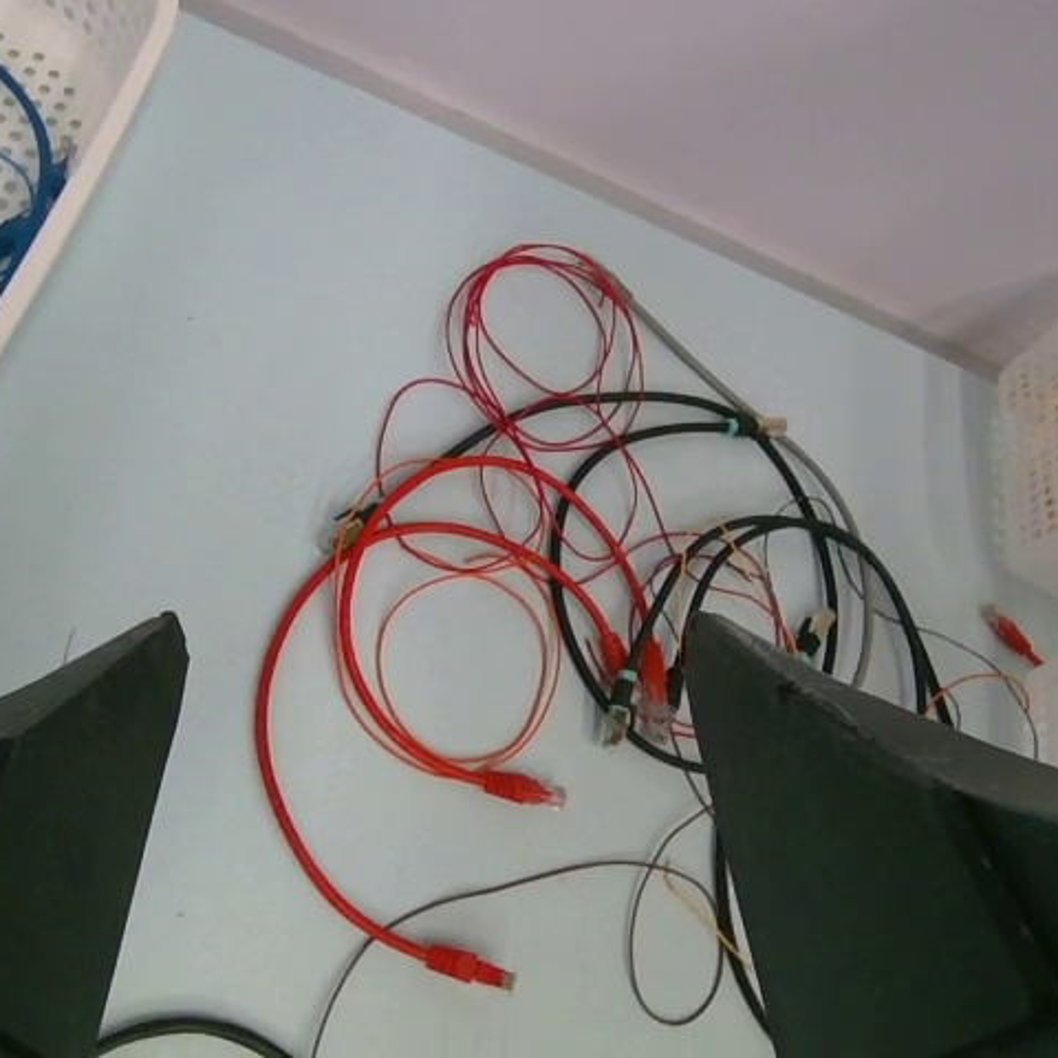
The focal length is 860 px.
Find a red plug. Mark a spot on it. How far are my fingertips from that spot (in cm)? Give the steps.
Where the fingertips would meet: at (431, 637), depth ≈ 14.9 cm
Red plug: at (446, 959), depth ≈ 39.6 cm
Forward = object depth - fingertip depth = 39.6 - 14.9 = 24.7 cm
Right of the fingertips ≈ 0.4 cm
Down from the fingertips ≈ 17.9 cm
Total distance = sqrt(forward^2 + right^2 + down^2) = sqrt(24.7^2 + 0.4^2 + 17.9^2) = 30.5 cm
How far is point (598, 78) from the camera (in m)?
0.55
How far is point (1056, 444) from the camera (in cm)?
61.2
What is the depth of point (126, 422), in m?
0.42
